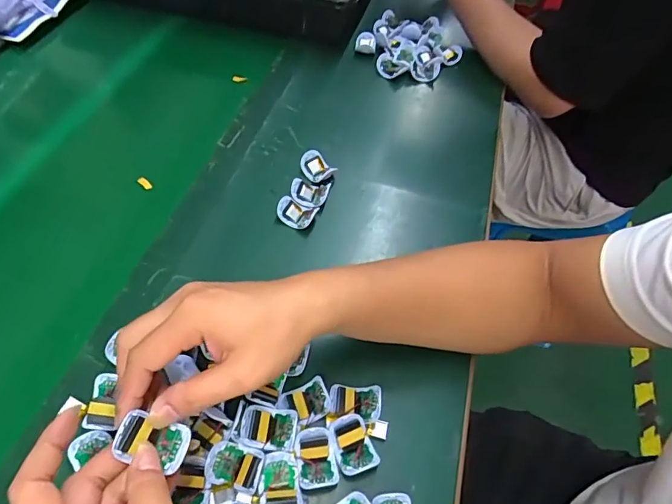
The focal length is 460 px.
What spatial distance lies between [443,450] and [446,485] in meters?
0.025

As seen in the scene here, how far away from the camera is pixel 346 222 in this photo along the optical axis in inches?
20.24

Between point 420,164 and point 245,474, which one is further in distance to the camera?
point 420,164

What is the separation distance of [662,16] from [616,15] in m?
0.050

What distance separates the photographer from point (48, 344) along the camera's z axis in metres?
0.448

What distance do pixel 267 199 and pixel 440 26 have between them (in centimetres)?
45.1

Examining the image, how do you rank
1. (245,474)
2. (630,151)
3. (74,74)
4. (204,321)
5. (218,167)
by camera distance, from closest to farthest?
(204,321), (245,474), (218,167), (630,151), (74,74)

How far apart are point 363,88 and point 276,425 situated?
488mm

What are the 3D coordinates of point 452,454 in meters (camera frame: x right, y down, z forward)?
(0.093, 0.163, 0.373)

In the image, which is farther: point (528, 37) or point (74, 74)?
point (74, 74)

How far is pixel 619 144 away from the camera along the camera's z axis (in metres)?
0.746

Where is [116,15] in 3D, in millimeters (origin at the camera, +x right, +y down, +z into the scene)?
(-387, -417, 794)

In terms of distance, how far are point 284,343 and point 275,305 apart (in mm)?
26

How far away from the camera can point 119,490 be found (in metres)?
0.271

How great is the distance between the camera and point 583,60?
0.630 meters

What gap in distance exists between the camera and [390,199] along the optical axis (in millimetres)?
529

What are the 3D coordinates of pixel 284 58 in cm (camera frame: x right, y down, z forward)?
(-7.6, -28.3, 66.8)

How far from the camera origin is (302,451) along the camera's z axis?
35.5 cm

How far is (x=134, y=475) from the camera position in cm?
25.8

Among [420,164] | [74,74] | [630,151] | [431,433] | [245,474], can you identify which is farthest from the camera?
[74,74]

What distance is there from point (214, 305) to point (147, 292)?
0.569 feet

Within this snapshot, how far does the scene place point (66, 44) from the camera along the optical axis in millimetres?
869

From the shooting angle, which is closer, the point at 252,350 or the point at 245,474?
the point at 252,350
